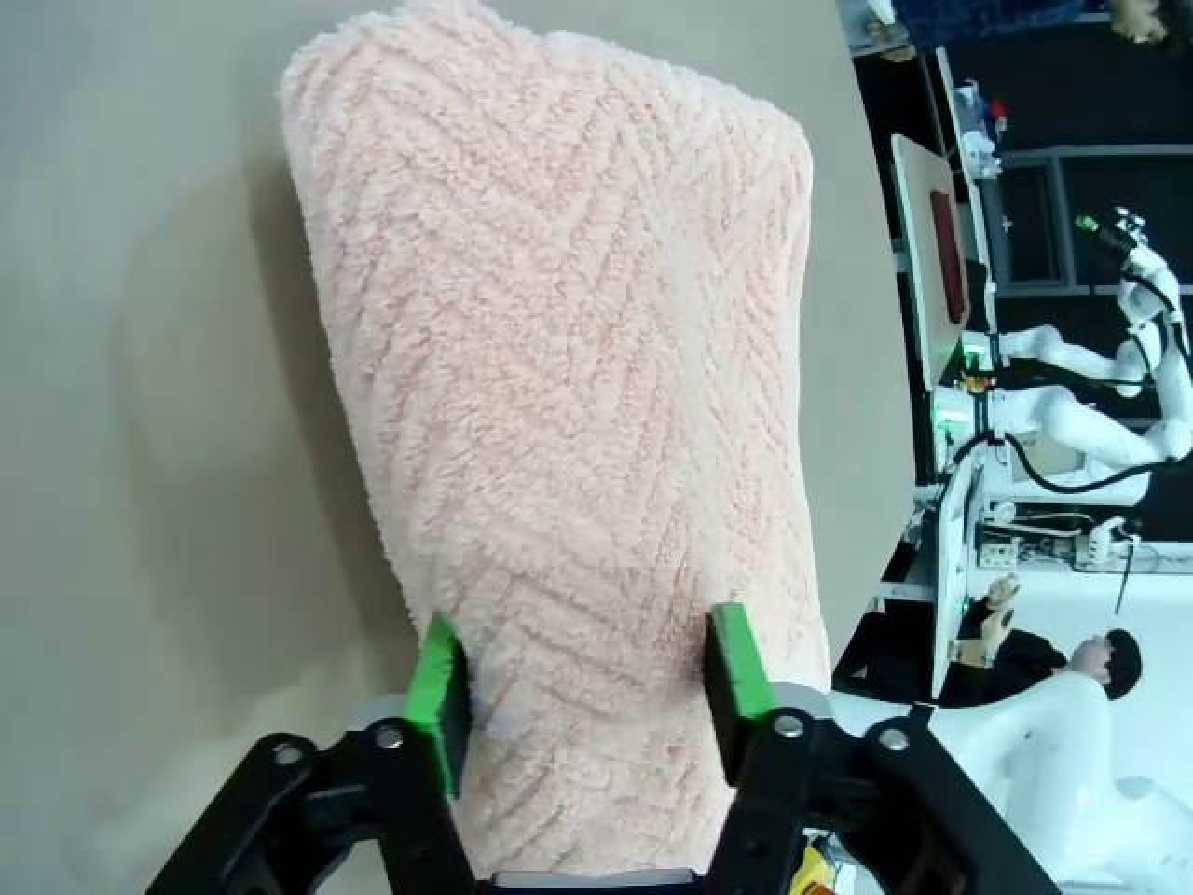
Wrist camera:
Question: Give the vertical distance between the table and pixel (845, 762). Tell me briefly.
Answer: It's 117 millimeters up.

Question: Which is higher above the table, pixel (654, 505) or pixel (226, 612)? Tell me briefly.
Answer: It's pixel (654, 505).

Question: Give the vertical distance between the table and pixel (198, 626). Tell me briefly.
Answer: It's 0 millimeters up.

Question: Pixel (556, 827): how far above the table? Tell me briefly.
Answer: Its height is 53 millimeters.

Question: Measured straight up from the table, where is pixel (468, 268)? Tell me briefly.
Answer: It's 49 millimeters up.

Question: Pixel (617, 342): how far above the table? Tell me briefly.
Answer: It's 63 millimeters up.

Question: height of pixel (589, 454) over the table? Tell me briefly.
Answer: It's 60 millimeters up.

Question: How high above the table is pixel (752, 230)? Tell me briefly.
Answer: Its height is 72 millimeters.

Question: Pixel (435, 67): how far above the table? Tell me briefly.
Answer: Its height is 48 millimeters.

